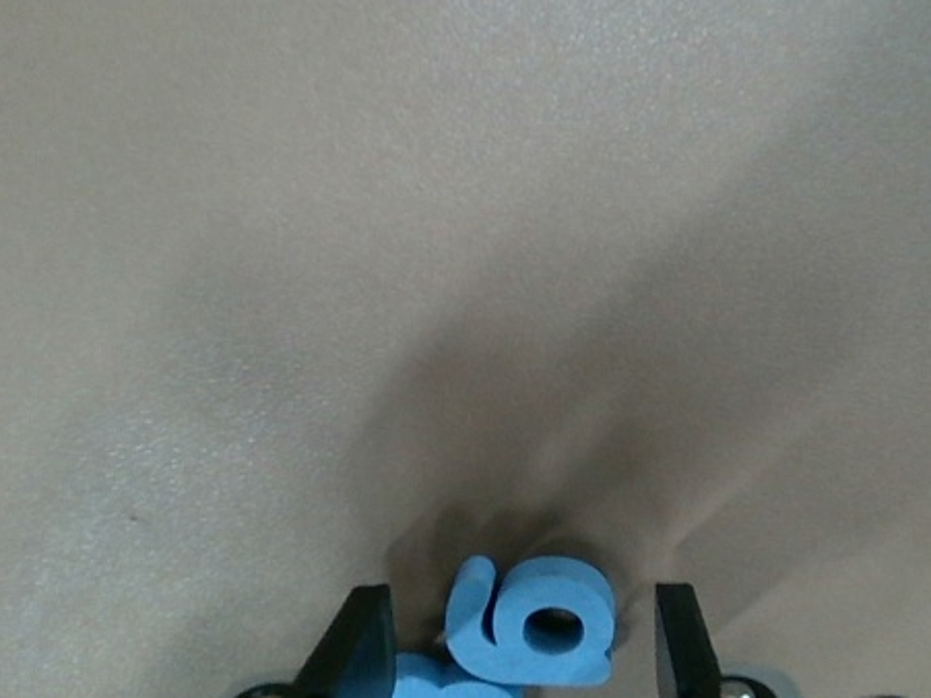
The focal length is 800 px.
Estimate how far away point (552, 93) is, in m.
0.142
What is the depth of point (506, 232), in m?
0.147
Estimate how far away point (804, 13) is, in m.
0.140
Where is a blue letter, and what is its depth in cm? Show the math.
Location: (531, 657)
Opposite edges: (446, 619), (613, 623)
Size in the image = sqrt((613 - 446)**2 + (623 - 619)**2) = 167 px
Actual size ~ 3.2 cm
Depth = focal length * actual size / size in the image = 800 * 3.2 / 167 = 15.3 cm
